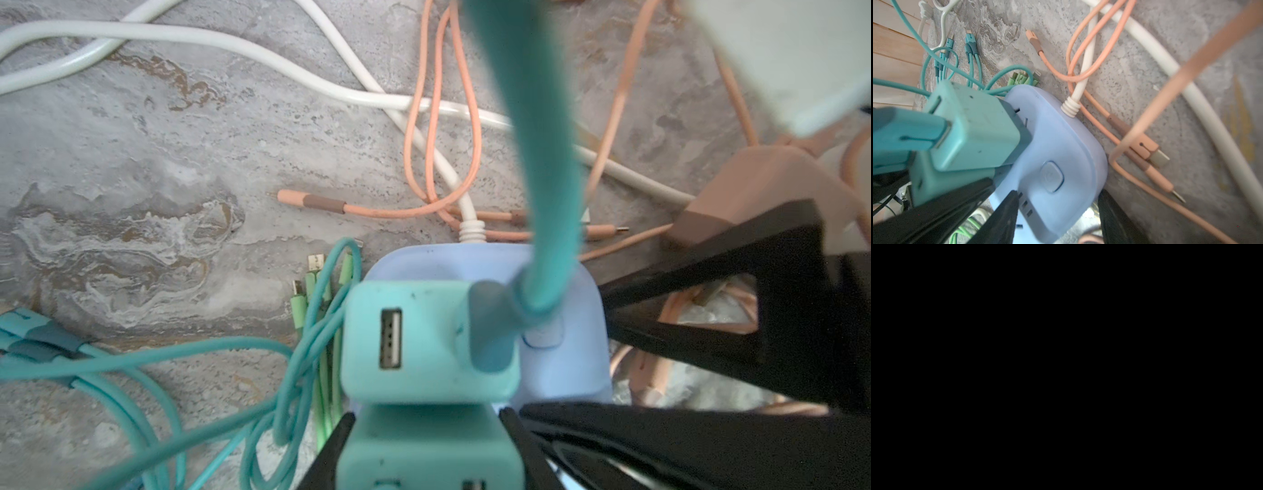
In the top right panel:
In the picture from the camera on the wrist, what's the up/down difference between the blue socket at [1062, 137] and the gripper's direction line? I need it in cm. up 4.1
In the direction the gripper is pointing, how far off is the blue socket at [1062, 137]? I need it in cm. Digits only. 0.7
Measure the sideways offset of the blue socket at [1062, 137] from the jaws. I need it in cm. right 0.4
